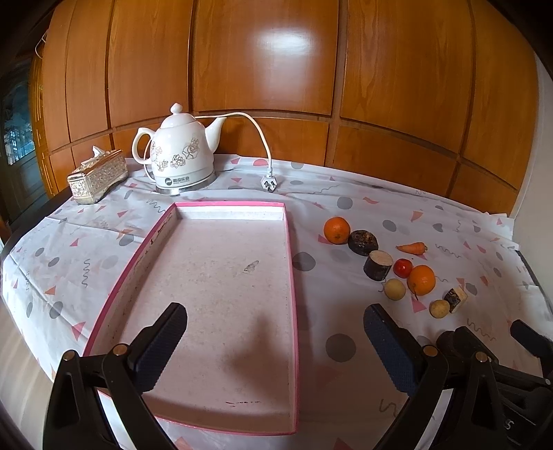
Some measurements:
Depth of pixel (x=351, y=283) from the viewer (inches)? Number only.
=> 9.6
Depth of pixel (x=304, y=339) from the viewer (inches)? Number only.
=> 7.2
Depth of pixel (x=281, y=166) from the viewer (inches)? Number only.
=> 19.3
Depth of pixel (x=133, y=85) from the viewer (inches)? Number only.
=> 16.5
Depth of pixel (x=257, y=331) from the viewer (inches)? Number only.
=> 7.3
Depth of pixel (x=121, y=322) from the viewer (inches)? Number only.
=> 6.8
